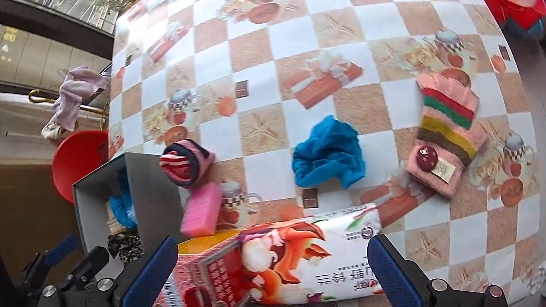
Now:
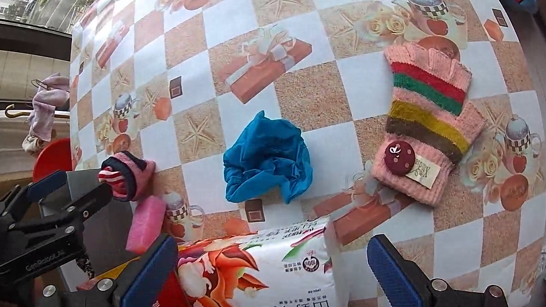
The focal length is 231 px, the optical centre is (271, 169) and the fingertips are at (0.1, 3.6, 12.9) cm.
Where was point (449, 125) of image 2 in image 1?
[461, 137]
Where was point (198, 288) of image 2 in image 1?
[263, 262]
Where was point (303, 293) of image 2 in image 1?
[359, 259]
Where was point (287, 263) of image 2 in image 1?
[349, 232]
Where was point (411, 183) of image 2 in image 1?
[434, 177]
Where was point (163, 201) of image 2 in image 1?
[220, 189]
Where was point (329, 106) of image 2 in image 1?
[374, 117]
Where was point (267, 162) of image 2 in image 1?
[333, 155]
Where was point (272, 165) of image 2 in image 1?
[338, 157]
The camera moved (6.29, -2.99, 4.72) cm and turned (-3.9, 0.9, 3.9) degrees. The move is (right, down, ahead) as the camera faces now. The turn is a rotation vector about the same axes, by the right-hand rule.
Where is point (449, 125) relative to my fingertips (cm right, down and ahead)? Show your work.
Same point in image 1: (461, 137)
Lens distortion: too large to triangulate
Depth ≈ 16.3 cm
Right of the camera ≈ 16.2 cm
Down from the camera ≈ -4.0 cm
Offset = (right, down, depth) − fingertips = (16.2, -4.0, 16.3) − (0.1, 3.6, 12.9) = (16.1, -7.6, 3.4) cm
Between the fingers? no
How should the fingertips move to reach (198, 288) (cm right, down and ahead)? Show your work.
Same point in image 1: (263, 262)
Lens distortion: too large to triangulate
Depth ≈ 19.2 cm
Right of the camera ≈ -7.0 cm
Down from the camera ≈ 11.4 cm
Offset = (right, down, depth) − fingertips = (-7.0, 11.4, 19.2) − (0.1, 3.6, 12.9) = (-7.1, 7.8, 6.3) cm
Between the fingers? no
